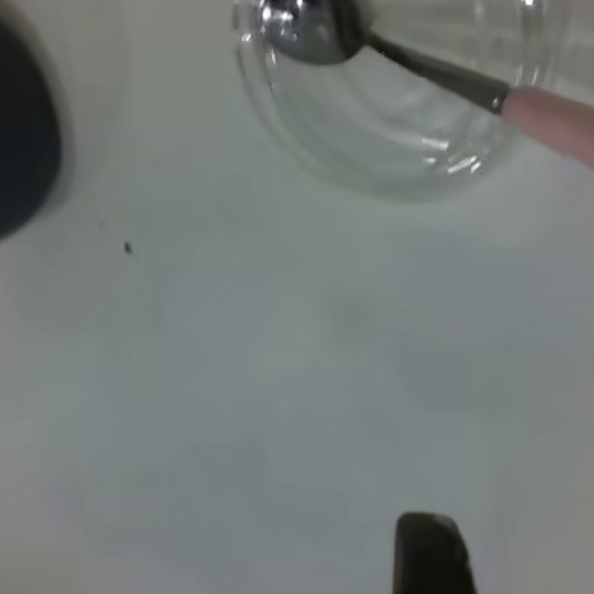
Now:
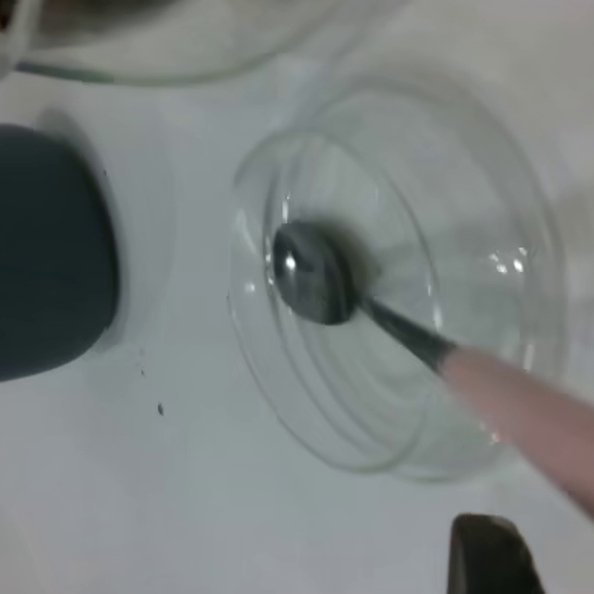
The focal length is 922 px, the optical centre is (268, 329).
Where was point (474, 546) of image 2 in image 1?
on the gripper
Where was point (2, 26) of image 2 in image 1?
out of view
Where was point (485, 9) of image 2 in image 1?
out of view
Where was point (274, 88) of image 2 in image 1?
out of view
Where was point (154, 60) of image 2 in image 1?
out of view
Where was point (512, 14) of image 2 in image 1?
out of view
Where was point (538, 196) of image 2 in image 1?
out of view
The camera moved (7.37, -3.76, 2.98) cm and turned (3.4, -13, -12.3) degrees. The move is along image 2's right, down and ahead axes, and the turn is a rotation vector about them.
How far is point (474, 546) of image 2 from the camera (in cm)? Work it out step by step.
Match in image 1: it moves with the camera, so can't triangulate
Estimated depth ≈ 11.2 cm
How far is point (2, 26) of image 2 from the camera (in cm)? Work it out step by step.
Match in image 1: out of view, so can't triangulate
Estimated depth ≈ 17.2 cm
